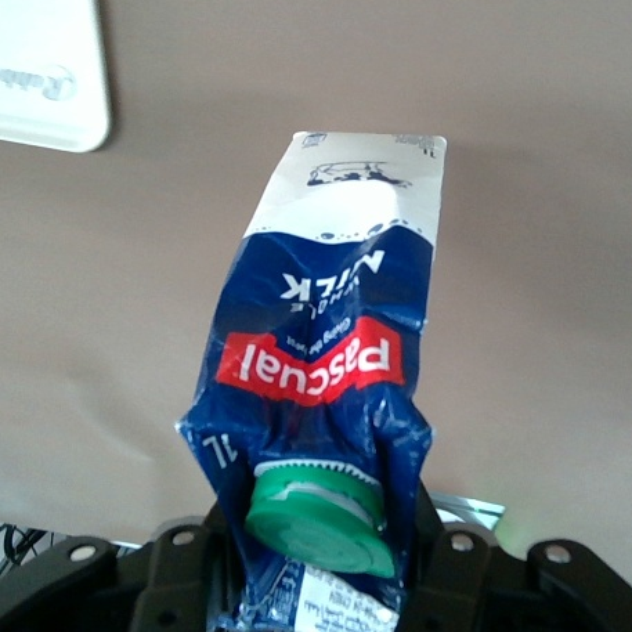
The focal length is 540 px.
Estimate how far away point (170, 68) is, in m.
0.396
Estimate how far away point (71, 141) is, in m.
0.422
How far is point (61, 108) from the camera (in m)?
0.411
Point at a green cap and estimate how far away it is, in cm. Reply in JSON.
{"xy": [317, 515], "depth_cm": 11.2}
